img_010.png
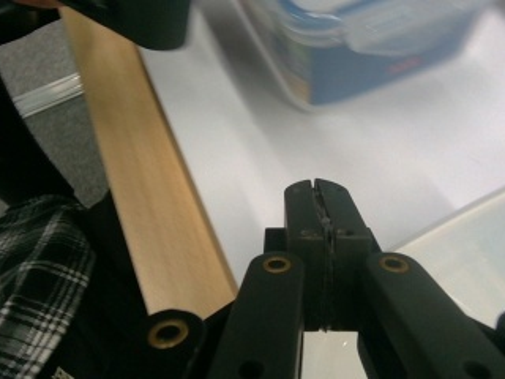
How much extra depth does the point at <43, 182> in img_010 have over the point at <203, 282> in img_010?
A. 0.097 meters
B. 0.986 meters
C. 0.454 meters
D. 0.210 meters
D.
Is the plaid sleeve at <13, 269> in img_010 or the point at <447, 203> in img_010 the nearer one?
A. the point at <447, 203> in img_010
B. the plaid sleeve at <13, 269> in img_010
A.
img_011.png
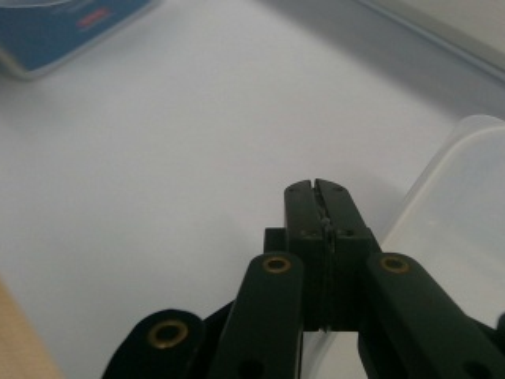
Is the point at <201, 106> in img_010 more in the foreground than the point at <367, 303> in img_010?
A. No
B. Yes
A.
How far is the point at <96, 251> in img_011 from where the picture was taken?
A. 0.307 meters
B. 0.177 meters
B.
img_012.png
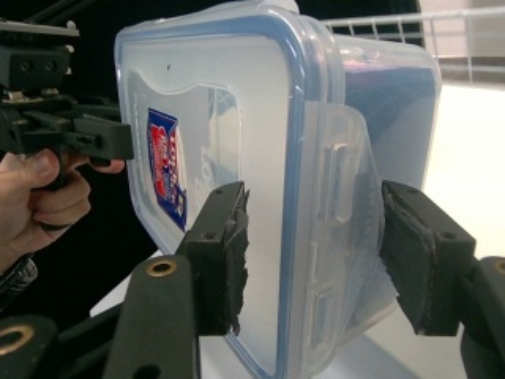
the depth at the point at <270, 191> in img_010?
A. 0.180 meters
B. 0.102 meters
A.
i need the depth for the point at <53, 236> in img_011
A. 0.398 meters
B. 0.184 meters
B.
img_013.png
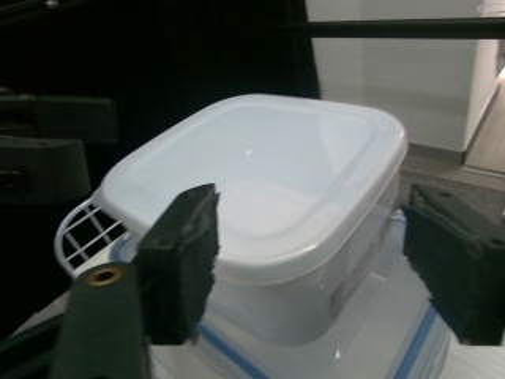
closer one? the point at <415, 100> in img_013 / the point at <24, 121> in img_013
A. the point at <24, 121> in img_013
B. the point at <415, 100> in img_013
A.
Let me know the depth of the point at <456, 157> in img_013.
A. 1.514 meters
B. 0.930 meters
A.
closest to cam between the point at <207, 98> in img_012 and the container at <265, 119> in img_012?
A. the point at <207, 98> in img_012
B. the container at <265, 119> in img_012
B.
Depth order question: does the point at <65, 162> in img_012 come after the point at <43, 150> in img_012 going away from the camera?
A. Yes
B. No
A.
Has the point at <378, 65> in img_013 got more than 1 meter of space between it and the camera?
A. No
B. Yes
B.
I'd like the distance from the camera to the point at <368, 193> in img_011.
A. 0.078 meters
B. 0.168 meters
B.
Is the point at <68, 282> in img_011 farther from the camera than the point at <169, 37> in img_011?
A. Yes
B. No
B.
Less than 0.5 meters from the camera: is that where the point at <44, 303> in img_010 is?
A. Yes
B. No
A.
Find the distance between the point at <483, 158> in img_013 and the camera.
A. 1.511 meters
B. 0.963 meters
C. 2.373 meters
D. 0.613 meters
A.
